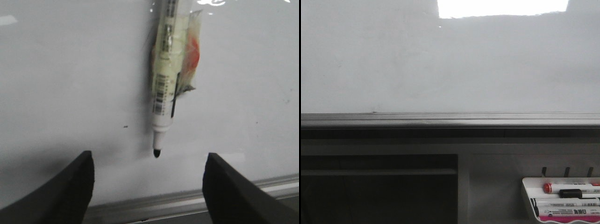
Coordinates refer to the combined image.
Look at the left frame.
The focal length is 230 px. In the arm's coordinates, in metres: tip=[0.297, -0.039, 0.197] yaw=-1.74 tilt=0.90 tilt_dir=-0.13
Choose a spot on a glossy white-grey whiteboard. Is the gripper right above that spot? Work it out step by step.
Glossy white-grey whiteboard: pixel (70, 84)
Where the gripper would land: (150, 197)
Gap right in the image ≈ -0.051 m
Gap up in the image ≈ 0.053 m
Image right, in the arm's axes = (cos(yaw), sin(yaw)) = (cos(-1.74), sin(-1.74)) = (-0.168, -0.986)
Image up, in the arm's axes = (-sin(yaw), cos(yaw)) = (0.986, -0.168)
Move = gap right * image right + gap up * image up = -0.051 * (-0.168, -0.986) + 0.053 * (0.986, -0.168) = (0.061, 0.041) m
Goal = tip + move = (0.297, -0.039) + (0.061, 0.041) = (0.358, 0.002) m
Distance to move = sqrt(0.061^2 + 0.041^2) = 0.073 m
Lined up (within 0.02 m)? 0.073 >= 0.02, so no
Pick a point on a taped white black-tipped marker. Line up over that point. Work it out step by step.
Taped white black-tipped marker: pixel (163, 88)
Where the gripper would land: (150, 197)
Gap right in the image ≈ 0.008 m
Gap up in the image ≈ 0.041 m
Image right, in the arm's axes = (cos(yaw), sin(yaw)) = (cos(-1.74), sin(-1.74)) = (-0.168, -0.986)
Image up, in the arm's axes = (-sin(yaw), cos(yaw)) = (0.986, -0.168)
Move = gap right * image right + gap up * image up = 0.008 * (-0.168, -0.986) + 0.041 * (0.986, -0.168) = (0.039, -0.015) m
Goal = tip + move = (0.297, -0.039) + (0.039, -0.015) = (0.336, -0.054) m
Distance to move = sqrt(0.039^2 + (-0.015)^2) = 0.042 m
Lined up already (within 0.02 m)? 0.042 >= 0.02, so no
